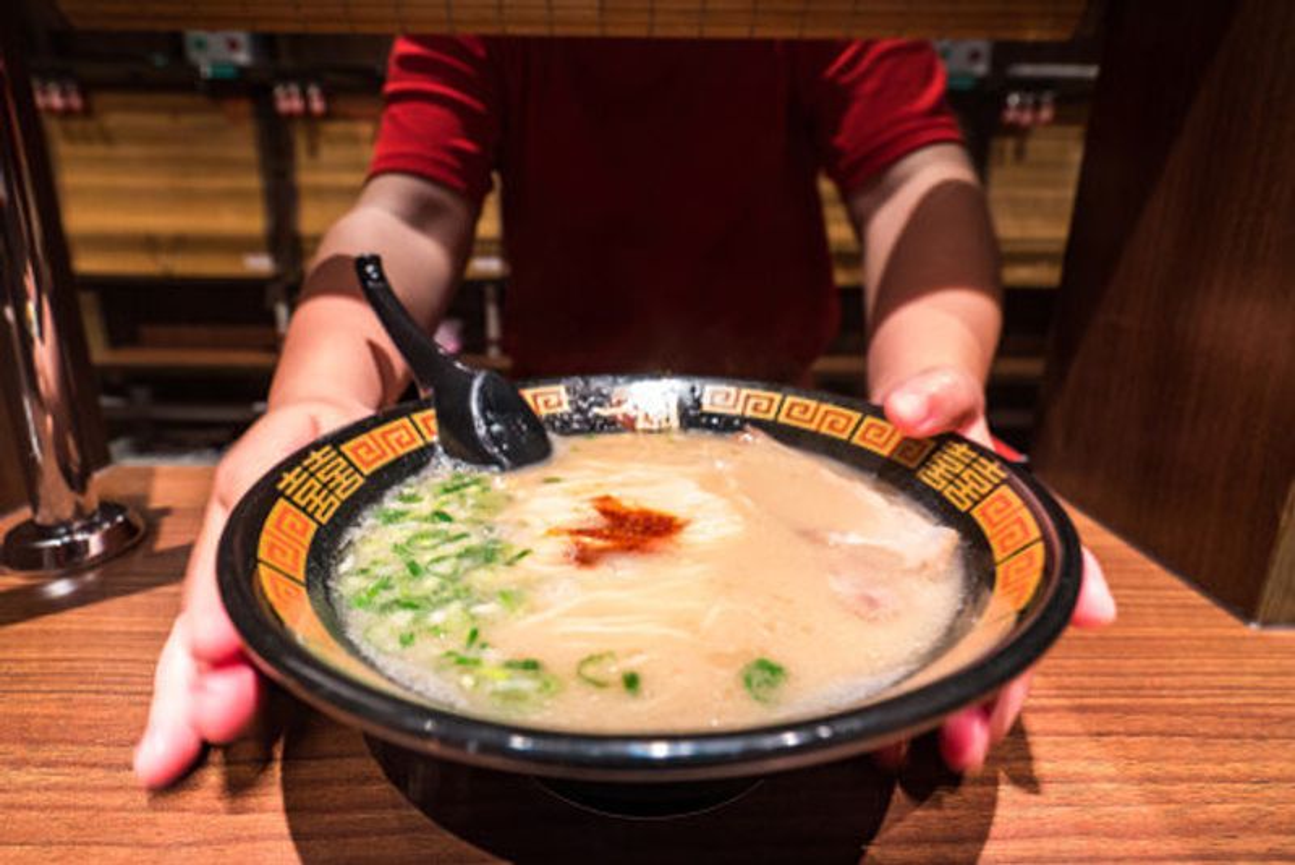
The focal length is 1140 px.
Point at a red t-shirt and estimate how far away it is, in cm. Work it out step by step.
Location: (659, 183)
Opposite edges: (373, 169), (955, 140)
Span in the image = √((955 − 373)² + (169 − 140)²) = 583 px
Physical span ≈ 32.4 cm
Distance from the camera = focal length × physical span ÷ span in the image = 1140 × 32.4 ÷ 583 = 63.4 cm
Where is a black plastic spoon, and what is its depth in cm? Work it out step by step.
Location: (458, 389)
Opposite edges: (355, 259), (526, 464)
Span in the image = √((526 − 355)² + (464 − 259)²) = 267 px
Physical span ≈ 9.8 cm
Distance from the camera = focal length × physical span ÷ span in the image = 1140 × 9.8 ÷ 267 = 41.8 cm
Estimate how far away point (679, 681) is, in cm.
29.5
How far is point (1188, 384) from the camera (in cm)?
42.9
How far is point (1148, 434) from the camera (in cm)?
45.3
